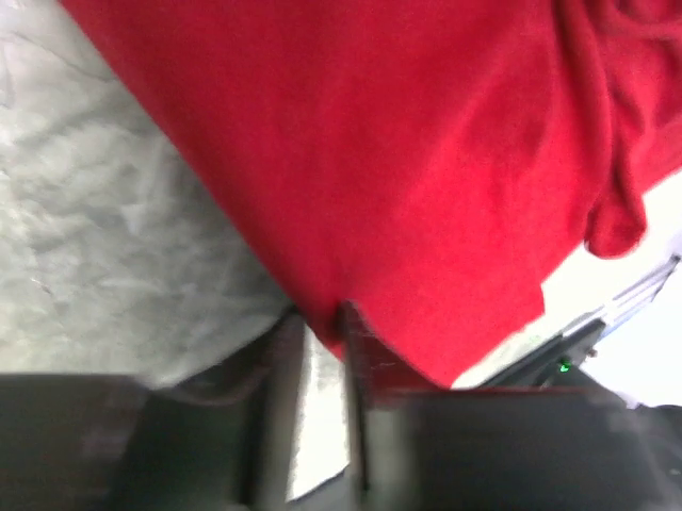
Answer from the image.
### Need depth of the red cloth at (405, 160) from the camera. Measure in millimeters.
The red cloth at (405, 160) sits about 134 mm away.

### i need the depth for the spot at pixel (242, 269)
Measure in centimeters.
I'd estimate 12.8 cm.

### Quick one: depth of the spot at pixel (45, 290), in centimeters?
It's 9.7 cm away.

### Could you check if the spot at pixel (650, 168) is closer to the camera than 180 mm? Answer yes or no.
no

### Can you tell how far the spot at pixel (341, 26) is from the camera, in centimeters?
9.8 cm, roughly.

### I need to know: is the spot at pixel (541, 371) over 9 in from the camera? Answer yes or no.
yes

